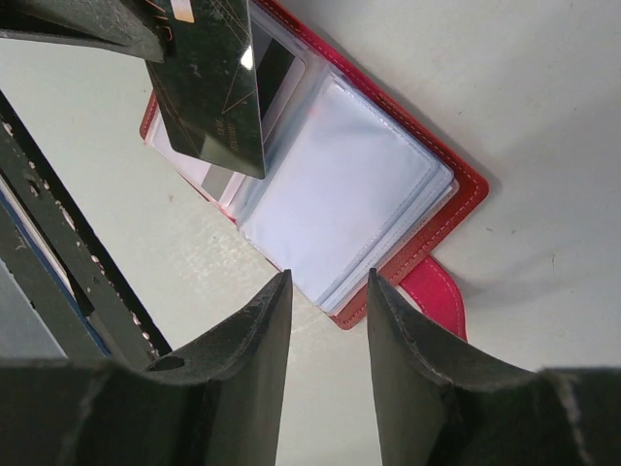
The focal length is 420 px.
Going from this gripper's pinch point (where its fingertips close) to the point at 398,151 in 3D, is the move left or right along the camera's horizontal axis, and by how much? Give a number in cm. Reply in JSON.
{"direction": "right", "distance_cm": 2.8}

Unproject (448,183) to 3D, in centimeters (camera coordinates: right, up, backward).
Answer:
(5.3, 1.9, -15.6)

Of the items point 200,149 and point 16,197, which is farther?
point 16,197

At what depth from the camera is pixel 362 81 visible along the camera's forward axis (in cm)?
16.7

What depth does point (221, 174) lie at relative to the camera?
0.695 feet

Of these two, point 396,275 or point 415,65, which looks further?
point 396,275

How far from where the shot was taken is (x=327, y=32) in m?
0.171

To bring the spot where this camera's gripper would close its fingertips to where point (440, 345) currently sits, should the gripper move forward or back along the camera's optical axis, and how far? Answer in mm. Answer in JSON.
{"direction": "back", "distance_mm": 67}

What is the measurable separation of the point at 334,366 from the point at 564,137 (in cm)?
16.0

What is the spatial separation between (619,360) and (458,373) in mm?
137

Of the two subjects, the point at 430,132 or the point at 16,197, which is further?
the point at 16,197

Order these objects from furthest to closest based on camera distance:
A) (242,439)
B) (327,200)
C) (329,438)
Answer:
(329,438), (327,200), (242,439)

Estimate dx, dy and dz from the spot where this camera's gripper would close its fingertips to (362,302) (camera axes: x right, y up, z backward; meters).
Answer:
(0.019, -0.016, -0.050)

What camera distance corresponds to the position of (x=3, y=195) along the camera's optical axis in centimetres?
34.4

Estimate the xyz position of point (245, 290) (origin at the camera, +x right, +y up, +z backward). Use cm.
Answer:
(-3.7, -3.4, -24.7)

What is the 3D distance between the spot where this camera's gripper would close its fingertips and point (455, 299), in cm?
6.1

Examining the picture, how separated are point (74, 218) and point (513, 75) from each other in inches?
11.74

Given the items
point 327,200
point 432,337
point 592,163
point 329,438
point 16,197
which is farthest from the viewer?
point 16,197

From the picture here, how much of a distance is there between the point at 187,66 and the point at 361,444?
21.9cm

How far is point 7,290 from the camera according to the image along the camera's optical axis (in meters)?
0.394

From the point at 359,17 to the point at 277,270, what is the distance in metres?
0.130

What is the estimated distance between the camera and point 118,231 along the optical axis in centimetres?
28.8

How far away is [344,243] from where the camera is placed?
0.614ft

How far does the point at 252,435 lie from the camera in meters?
0.073

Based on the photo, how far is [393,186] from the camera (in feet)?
0.547

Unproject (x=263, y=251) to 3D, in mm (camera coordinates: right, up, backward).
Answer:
(-24, -10, -215)
